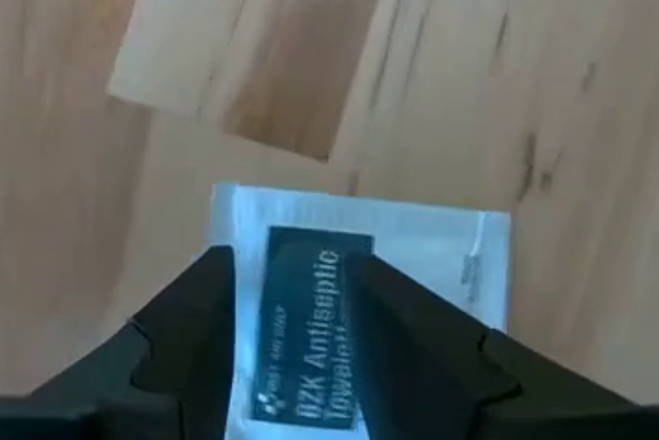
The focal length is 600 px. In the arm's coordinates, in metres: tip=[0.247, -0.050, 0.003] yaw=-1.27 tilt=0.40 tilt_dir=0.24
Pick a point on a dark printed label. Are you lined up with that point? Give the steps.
Dark printed label: pixel (303, 325)
Going straight down, the gripper lands at: (297, 281)
Gap right in the picture ≈ 0.001 m
Gap up in the picture ≈ -0.008 m
Picture right, in the arm's axes = (cos(yaw), sin(yaw)) = (cos(-1.27), sin(-1.27)) = (0.296, -0.955)
Picture up, in the arm's axes = (-sin(yaw), cos(yaw)) = (0.955, 0.296)
Move = gap right × picture right + gap up × picture up = 0.001 × (0.296, -0.955) + (-0.008) × (0.955, 0.296) = (-0.007, -0.003) m
Target = tip + move = (0.247, -0.050) + (-0.007, -0.003) = (0.240, -0.053) m
Length of the move = √((-0.007)² + (-0.003)²) = 0.008 m
Lined up (within 0.02 m)? 0.008 < 0.02, so yes
